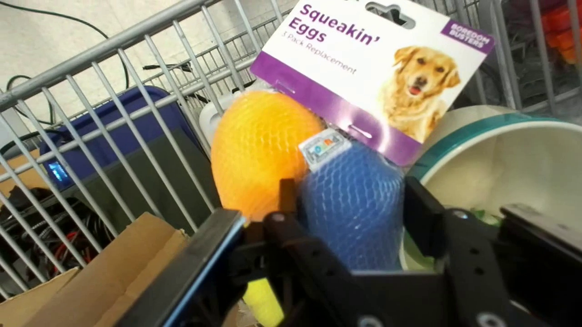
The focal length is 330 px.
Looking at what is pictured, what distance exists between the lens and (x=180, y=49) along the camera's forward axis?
36.64 inches

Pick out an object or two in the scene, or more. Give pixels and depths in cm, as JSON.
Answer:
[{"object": "blue egg", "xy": [352, 209], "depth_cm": 14.4}, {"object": "white-purple card", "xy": [354, 68], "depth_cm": 16.8}, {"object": "orange plush toy", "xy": [261, 141], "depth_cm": 16.2}]

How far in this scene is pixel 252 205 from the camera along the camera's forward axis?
0.16 m

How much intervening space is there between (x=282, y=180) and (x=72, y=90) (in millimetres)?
1084

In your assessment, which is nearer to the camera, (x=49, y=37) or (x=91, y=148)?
(x=91, y=148)

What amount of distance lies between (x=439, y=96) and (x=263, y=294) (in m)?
0.14

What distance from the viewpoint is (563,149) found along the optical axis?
17.5 centimetres

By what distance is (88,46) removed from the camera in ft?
3.10

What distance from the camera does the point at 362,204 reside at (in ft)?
0.48

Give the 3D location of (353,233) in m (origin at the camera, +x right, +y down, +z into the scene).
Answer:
(0.028, 0.030, 0.144)

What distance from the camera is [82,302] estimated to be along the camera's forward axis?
0.19 metres

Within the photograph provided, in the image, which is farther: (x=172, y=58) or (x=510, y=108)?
(x=172, y=58)

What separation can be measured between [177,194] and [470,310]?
219 millimetres

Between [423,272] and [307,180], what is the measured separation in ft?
0.22

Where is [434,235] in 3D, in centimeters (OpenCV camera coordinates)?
(5.6, 2.8, 12.9)

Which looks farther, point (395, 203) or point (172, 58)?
point (172, 58)

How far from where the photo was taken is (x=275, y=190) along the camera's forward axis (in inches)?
6.22

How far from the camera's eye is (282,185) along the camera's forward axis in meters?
0.15
